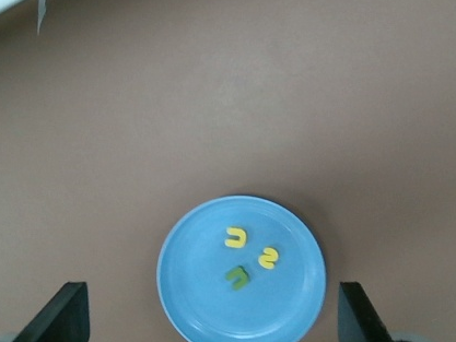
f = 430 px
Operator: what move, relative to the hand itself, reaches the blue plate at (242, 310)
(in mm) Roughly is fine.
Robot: 10 millimetres to the right, 186 millimetres down and 332 millimetres forward.
